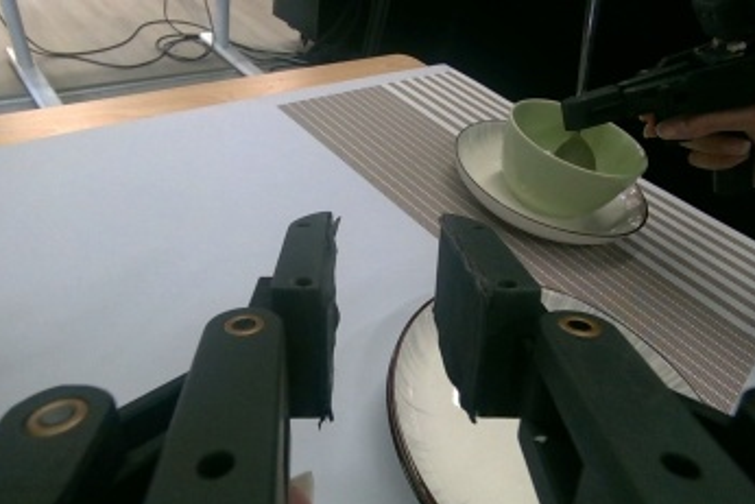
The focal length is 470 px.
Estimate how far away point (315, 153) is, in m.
0.43
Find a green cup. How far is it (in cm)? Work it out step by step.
Pixel: (561, 190)
Opposite edges: (504, 139), (625, 189)
Span in pixels = sqrt((625 - 504)**2 + (189 - 139)**2) = 131 px
True span ~ 10.2 cm
Depth = focal length * true span / span in pixels = 470 * 10.2 / 131 = 36.6 cm
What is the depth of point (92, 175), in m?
0.35
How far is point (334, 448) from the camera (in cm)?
24.2
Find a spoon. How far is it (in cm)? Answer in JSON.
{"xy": [572, 147], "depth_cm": 43.4}
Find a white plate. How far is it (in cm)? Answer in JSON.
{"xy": [620, 217], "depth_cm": 42.0}
